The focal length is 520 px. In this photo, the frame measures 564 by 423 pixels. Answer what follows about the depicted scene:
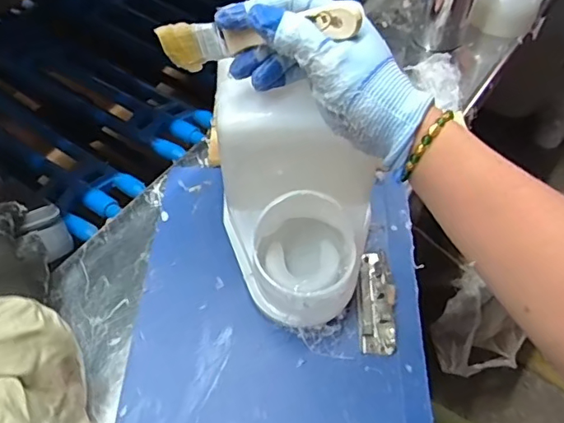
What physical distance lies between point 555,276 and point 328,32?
7.89 inches

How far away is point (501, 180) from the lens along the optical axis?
1.017 ft

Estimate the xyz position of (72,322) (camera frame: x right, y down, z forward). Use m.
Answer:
(-0.189, 0.100, 0.466)

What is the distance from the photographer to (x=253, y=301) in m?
0.474

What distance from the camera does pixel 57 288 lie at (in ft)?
1.614

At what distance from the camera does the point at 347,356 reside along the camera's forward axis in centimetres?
45.1

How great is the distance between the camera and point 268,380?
0.442 meters

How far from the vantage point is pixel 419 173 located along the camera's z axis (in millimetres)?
337

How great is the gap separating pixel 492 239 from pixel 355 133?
0.108 meters

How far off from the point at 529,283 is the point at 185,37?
0.289 m

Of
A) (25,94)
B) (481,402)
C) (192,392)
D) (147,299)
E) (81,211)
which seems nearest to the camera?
(192,392)

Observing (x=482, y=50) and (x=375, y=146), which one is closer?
(x=375, y=146)

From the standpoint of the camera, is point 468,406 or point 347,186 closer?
point 347,186

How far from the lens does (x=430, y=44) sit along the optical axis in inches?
28.20

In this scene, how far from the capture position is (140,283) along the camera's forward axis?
0.491 meters

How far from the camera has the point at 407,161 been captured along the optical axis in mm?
333

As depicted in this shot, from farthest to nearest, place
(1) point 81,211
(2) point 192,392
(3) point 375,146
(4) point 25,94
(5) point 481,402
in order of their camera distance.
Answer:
(5) point 481,402 → (4) point 25,94 → (1) point 81,211 → (2) point 192,392 → (3) point 375,146

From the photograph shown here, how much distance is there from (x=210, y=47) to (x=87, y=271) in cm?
25.4

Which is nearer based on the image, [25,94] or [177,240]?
[177,240]

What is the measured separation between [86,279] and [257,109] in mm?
242

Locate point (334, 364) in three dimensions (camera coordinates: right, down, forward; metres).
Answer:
(0.046, 0.132, 0.447)

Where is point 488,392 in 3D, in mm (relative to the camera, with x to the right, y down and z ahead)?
(448, 394, 1120)

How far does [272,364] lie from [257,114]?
0.702ft
